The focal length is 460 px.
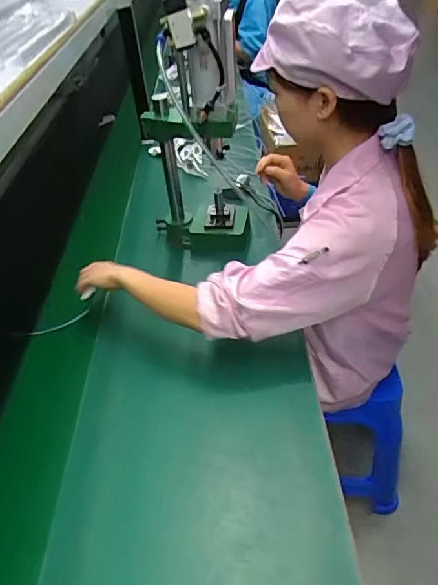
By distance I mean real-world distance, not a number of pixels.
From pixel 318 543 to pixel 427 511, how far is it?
90.2cm

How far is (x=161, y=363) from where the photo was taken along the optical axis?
0.79m

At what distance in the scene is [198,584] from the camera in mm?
533

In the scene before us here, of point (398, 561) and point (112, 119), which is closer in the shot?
point (398, 561)

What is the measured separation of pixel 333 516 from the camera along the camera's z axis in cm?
58.1

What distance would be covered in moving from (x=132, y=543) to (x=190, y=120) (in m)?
0.71

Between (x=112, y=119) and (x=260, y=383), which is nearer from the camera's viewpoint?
(x=260, y=383)

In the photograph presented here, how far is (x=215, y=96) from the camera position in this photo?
832 mm

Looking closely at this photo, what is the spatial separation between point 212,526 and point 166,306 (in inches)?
13.24

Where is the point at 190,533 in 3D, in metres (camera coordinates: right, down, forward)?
(-0.036, 0.307, 0.574)

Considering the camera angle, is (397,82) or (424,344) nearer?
(397,82)

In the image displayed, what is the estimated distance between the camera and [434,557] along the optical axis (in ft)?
4.00

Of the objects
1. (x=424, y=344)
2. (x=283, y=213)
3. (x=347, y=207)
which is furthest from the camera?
(x=424, y=344)

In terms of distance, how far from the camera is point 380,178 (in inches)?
27.67

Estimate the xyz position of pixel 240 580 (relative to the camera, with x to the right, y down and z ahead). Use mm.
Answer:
(25, 341, 534)

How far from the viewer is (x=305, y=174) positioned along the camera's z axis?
1.37 metres

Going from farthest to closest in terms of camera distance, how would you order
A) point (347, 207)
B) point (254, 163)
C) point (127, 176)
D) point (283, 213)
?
1. point (127, 176)
2. point (254, 163)
3. point (283, 213)
4. point (347, 207)

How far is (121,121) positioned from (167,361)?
981 mm

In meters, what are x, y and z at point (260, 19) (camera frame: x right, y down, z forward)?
(0.150, -0.986, 1.668)

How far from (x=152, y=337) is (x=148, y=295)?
0.10 metres

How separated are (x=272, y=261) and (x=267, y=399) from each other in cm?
22.5

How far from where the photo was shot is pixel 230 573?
0.54m

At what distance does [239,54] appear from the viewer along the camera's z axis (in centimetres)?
192.3
